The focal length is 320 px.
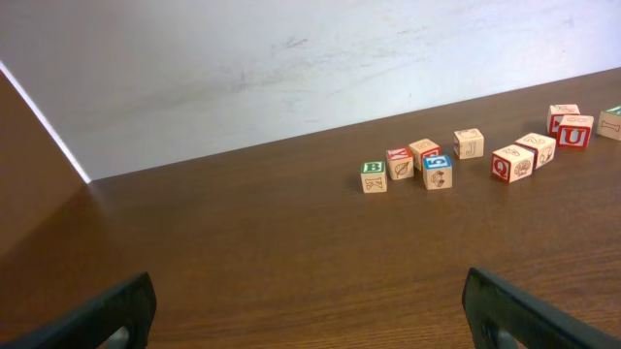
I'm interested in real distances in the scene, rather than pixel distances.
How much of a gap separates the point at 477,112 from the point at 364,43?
229mm

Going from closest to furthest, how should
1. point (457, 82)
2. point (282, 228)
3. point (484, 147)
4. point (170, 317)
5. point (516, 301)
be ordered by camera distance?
point (516, 301) < point (170, 317) < point (282, 228) < point (484, 147) < point (457, 82)

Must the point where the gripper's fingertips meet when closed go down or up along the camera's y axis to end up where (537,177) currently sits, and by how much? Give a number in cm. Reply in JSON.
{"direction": "up", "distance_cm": 3.1}

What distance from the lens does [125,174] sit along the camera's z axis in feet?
2.23

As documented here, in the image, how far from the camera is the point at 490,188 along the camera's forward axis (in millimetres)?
368

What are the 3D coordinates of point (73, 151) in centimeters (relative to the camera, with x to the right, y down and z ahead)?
(-50.3, -5.1, 66.0)

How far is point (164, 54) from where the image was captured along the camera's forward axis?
1.825 feet

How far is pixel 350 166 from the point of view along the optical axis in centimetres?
48.6

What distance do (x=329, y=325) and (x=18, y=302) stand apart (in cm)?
40.3

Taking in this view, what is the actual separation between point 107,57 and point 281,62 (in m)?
0.31

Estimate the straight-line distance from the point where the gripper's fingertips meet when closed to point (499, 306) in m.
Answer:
0.05

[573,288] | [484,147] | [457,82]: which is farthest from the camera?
[457,82]

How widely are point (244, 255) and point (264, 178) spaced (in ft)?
0.57

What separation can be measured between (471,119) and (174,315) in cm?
51.3

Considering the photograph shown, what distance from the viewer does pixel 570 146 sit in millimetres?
397

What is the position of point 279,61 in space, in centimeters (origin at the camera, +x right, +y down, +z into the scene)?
(-5.6, -20.3, 56.0)

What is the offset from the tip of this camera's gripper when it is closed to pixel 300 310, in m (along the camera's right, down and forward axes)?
(-0.009, 0.090, 0.193)

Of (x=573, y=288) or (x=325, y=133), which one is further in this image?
(x=325, y=133)

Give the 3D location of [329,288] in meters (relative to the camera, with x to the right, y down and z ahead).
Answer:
(0.017, 0.108, 0.301)

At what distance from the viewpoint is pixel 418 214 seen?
1.180ft

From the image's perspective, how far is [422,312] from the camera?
0.26 metres

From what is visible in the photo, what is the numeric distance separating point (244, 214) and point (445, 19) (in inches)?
17.90

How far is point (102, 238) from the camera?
477 mm

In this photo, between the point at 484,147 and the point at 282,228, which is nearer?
the point at 282,228

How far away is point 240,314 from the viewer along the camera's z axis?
299 mm

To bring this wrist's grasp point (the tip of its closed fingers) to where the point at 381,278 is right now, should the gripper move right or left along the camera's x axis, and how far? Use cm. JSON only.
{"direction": "right", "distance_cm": 6.8}
